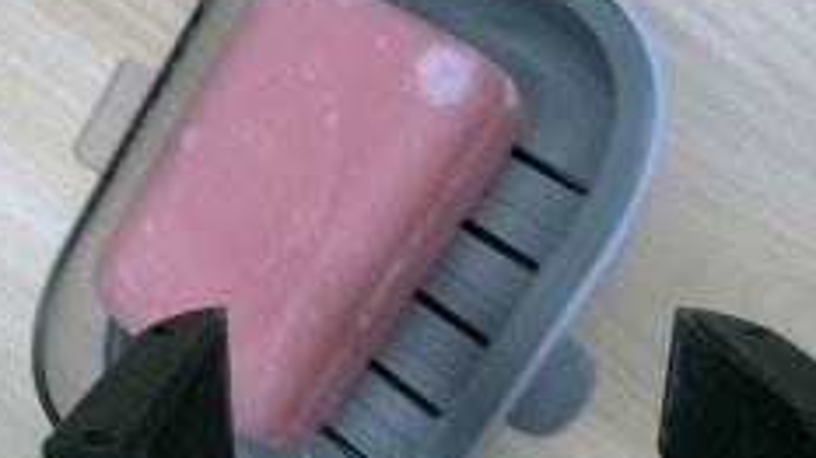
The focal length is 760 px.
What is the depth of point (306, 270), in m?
0.13
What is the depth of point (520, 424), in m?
0.19
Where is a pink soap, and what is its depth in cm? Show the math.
Pixel: (344, 131)
Edge pixels: (178, 123), (417, 282)
Size in pixels = √((417 − 178)² + (282 − 123)²) = 287 px
Actual size ≈ 5.4 cm
Distance from the camera = focal length × actual size ÷ size in pixels = 760 × 5.4 ÷ 287 = 14.3 cm
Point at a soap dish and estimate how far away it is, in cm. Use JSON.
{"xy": [523, 246], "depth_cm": 15.4}
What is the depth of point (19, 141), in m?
0.19
